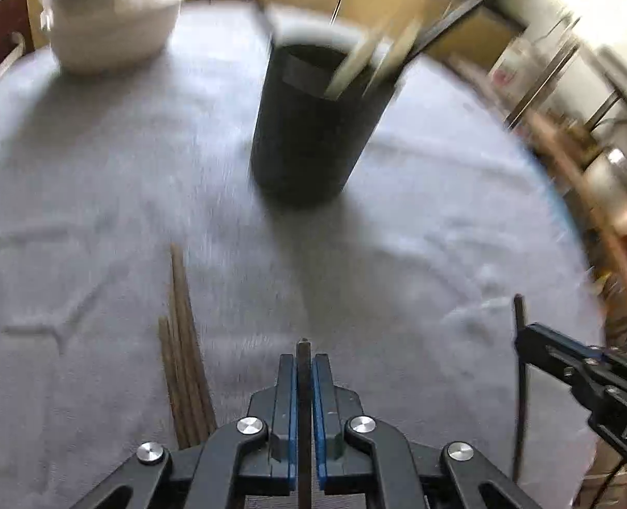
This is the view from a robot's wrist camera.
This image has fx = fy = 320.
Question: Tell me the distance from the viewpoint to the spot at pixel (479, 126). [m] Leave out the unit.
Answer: 0.417

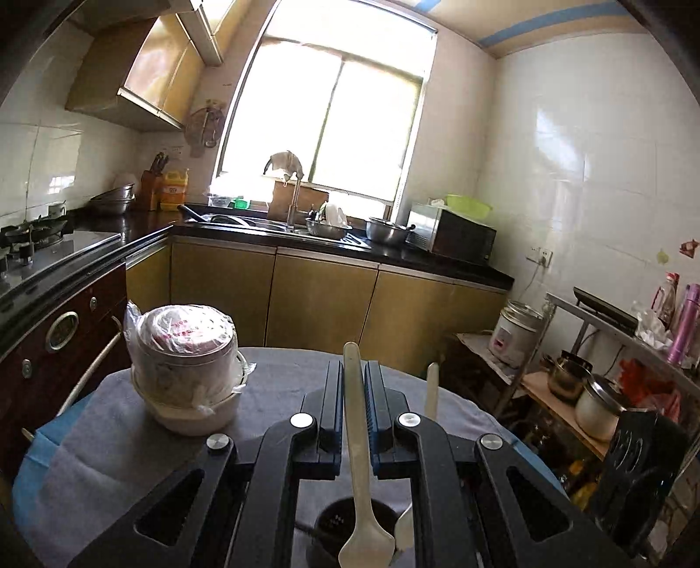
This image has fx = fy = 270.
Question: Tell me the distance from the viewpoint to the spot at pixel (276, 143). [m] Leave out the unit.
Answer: 1.356

